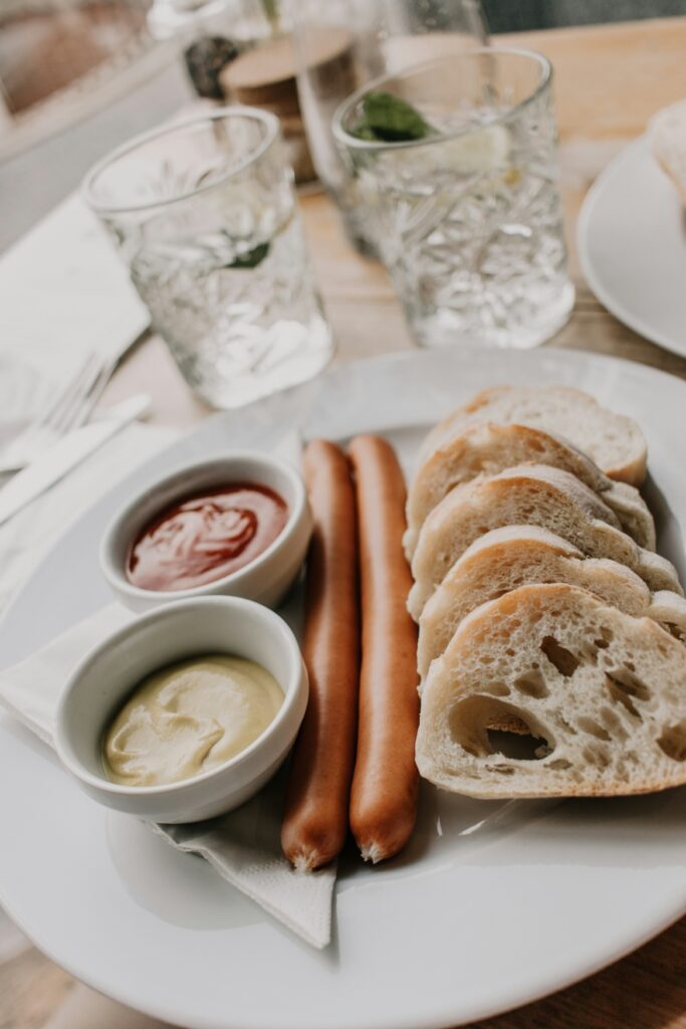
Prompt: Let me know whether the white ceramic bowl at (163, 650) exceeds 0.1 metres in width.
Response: no

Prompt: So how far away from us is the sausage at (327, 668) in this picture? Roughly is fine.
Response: 0.52 metres

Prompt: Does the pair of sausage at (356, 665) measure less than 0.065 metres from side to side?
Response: yes

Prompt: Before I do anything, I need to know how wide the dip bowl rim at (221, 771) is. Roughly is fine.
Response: 0.08 metres

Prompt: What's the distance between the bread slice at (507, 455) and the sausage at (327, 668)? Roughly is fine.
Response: 0.10 metres

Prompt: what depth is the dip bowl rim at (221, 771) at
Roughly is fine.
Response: 0.46 metres

